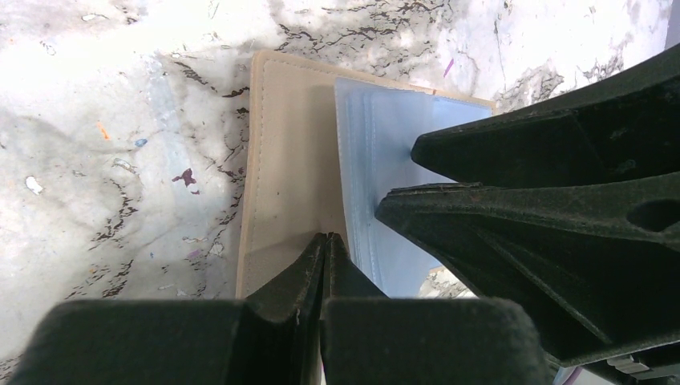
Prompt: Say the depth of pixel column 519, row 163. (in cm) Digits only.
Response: 13.3

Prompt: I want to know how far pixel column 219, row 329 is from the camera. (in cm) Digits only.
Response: 3.2

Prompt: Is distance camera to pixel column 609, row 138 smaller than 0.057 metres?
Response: no

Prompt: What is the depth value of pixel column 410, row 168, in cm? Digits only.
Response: 16.6

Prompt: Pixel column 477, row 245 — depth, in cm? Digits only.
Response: 11.5

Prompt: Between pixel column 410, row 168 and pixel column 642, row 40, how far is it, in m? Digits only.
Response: 0.397

